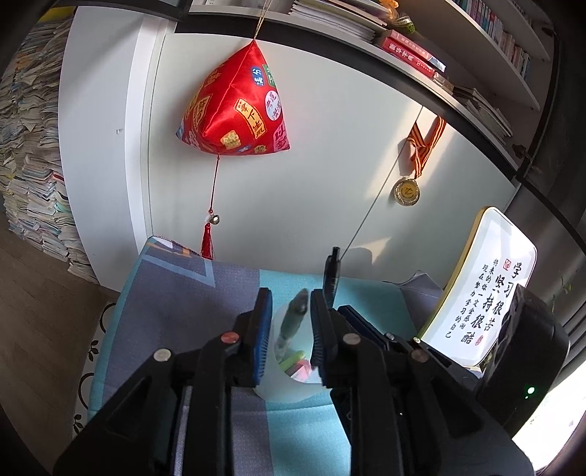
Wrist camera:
<question>Range to the spot at pixel [226, 138]? I need it in centimeters. Answer in a sentence.</question>
<answer>From the lens, the spot at pixel [226, 138] is about 24.4 centimetres away.</answer>
<question>How far away from the viewer does the spot at pixel [116, 164] sit? I need it in centimeters. Answer in a sentence.</question>
<answer>The image puts the spot at pixel [116, 164] at a depth of 32.1 centimetres.</answer>
<question>Quick one: depth of the spot at pixel [363, 249]? I need it in centimeters. Answer in a sentence.</question>
<answer>The estimated depth of the spot at pixel [363, 249] from the camera is 59.3 centimetres.</answer>
<question>Say whether the spot at pixel [142, 291] is located less than 10 centimetres from the camera that shot this.</question>
<answer>no</answer>
